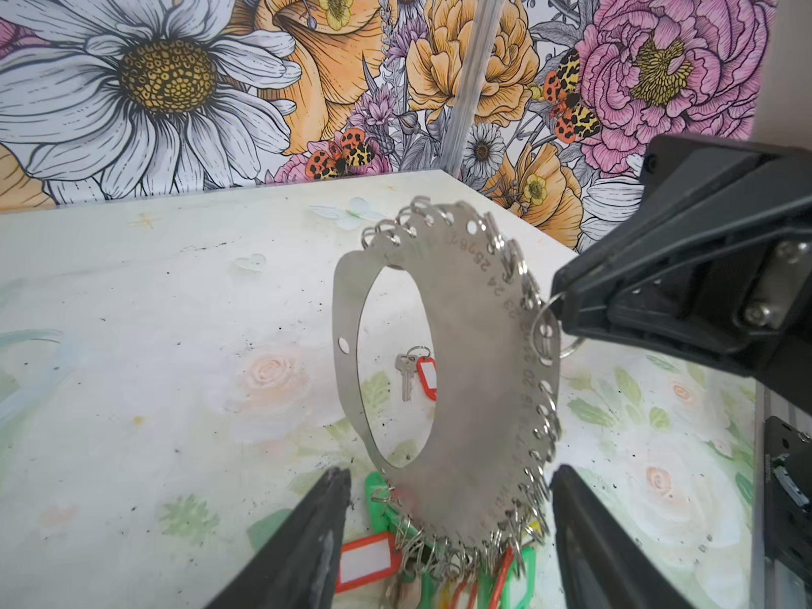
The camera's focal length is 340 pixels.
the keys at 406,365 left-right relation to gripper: left
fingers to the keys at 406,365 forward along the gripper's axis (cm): 21.6
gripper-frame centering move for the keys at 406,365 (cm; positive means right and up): (-4.1, -12.7)
